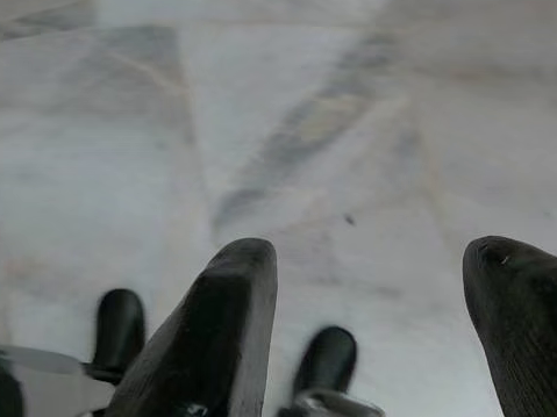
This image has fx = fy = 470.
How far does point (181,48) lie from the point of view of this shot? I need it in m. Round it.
0.78 m

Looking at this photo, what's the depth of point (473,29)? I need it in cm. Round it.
81 cm

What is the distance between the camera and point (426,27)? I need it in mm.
790 mm

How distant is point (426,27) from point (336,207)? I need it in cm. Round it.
36 cm

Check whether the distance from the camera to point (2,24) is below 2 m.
Yes

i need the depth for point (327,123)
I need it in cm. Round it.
71 cm

